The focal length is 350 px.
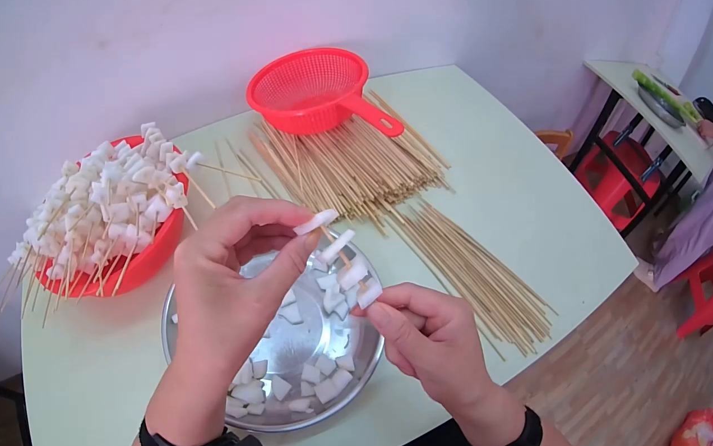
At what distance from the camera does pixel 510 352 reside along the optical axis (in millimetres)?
373

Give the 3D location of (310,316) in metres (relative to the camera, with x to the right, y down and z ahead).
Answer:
(-0.052, 0.108, 0.386)

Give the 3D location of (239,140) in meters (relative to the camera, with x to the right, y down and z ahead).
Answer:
(-0.193, -0.142, 0.548)

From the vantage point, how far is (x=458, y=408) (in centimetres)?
22.7

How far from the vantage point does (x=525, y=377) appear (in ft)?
3.301

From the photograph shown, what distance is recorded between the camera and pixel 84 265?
31.9 centimetres

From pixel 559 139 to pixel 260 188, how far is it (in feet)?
3.431

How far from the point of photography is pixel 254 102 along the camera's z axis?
48.4 cm

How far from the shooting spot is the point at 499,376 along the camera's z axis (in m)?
0.357

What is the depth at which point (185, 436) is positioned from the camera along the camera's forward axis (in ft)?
0.578

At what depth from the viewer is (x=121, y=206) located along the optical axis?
12.90 inches

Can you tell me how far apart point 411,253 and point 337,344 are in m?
0.155

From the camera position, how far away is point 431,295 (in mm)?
233

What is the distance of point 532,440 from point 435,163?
418 mm

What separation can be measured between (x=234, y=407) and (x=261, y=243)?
191mm

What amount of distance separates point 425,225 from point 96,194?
1.340 ft

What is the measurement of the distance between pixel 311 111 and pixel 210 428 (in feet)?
1.343

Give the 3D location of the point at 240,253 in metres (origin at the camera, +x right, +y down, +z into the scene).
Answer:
(-0.079, 0.020, 0.226)
